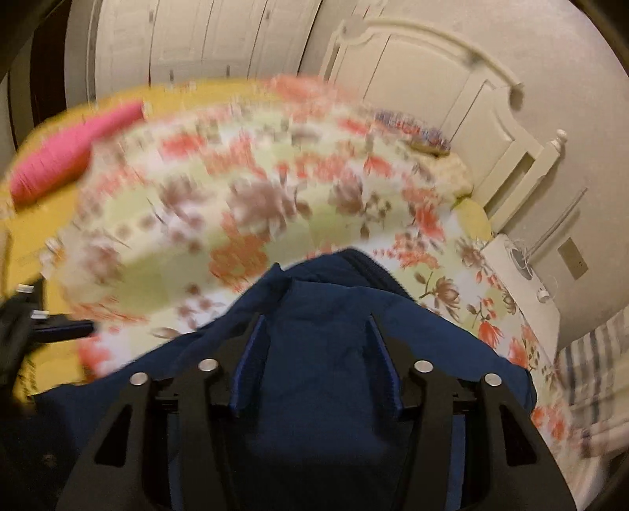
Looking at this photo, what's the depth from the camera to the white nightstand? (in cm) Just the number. 69
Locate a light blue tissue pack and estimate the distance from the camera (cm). not found
